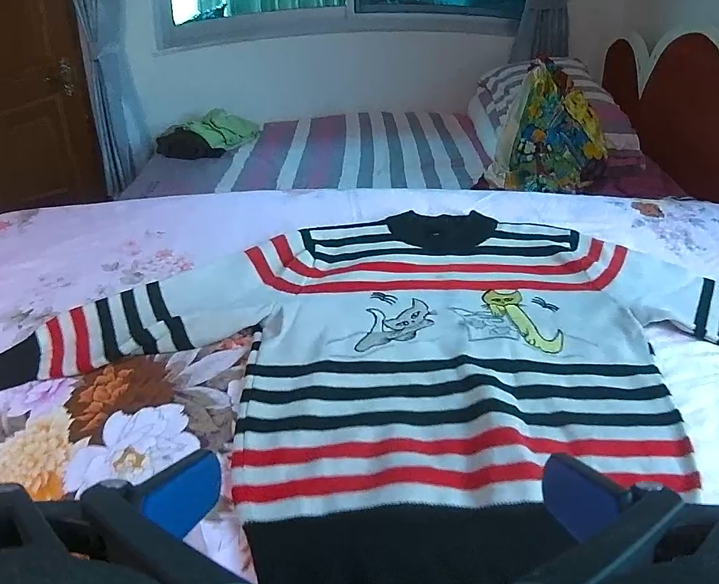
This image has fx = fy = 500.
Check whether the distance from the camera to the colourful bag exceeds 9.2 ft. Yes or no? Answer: no
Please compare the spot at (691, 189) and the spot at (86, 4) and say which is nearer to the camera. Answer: the spot at (691, 189)
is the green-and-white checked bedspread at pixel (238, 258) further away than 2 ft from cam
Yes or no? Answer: not in view
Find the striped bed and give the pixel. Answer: (356, 151)
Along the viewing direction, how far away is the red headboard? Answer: 3.9 ft
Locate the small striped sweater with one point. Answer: (450, 377)
